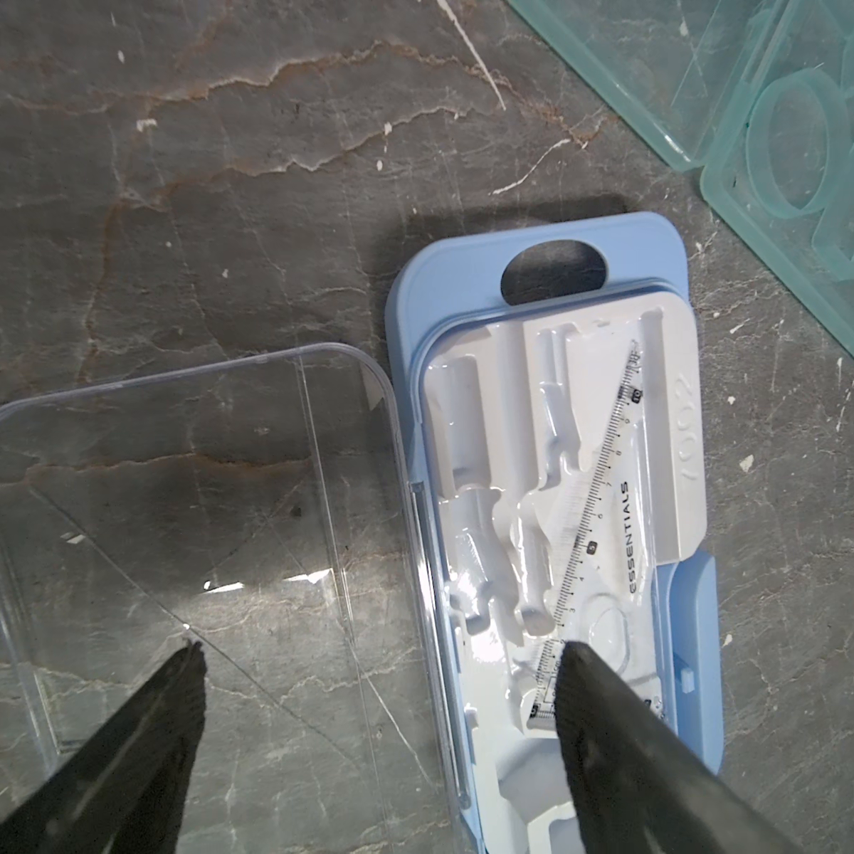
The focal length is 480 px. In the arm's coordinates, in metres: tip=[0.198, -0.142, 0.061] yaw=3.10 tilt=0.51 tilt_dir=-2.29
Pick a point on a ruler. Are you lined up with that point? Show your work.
Ruler: at (627, 396)
Going straight down, the gripper lands at: (324, 579)
Error right in the image ≈ 0.087 m
Error up in the image ≈ 0.051 m
Image right, in the arm's axes = (cos(yaw), sin(yaw)) = (cos(3.10), sin(3.10)) = (-0.999, 0.042)
Image up, in the arm's axes = (-sin(yaw), cos(yaw)) = (-0.042, -0.999)
Move = error right × image right + error up × image up = 0.087 × (-0.999, 0.042) + 0.051 × (-0.042, -0.999) = (-0.089, -0.047) m
Target = tip + move = (0.198, -0.142) + (-0.089, -0.047) = (0.109, -0.189) m
Distance to move = √((-0.089)² + (-0.047)²) = 0.101 m
Lined up (within 0.02 m)? 0.101 ≥ 0.02, so no
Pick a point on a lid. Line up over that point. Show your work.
Lid: at (186, 502)
Going straight down, the gripper lands at: (324, 579)
Error right in the image ≈ -0.038 m
Error up in the image ≈ 0.025 m
Image right, in the arm's axes = (cos(yaw), sin(yaw)) = (cos(3.10), sin(3.10)) = (-0.999, 0.042)
Image up, in the arm's axes = (-sin(yaw), cos(yaw)) = (-0.042, -0.999)
Move = error right × image right + error up × image up = -0.038 × (-0.999, 0.042) + 0.025 × (-0.042, -0.999) = (0.037, -0.027) m
Target = tip + move = (0.198, -0.142) + (0.037, -0.027) = (0.235, -0.169) m
Distance to move = √(0.037² + (-0.027)²) = 0.046 m
Already lined up (within 0.02 m)? 0.046 ≥ 0.02, so no
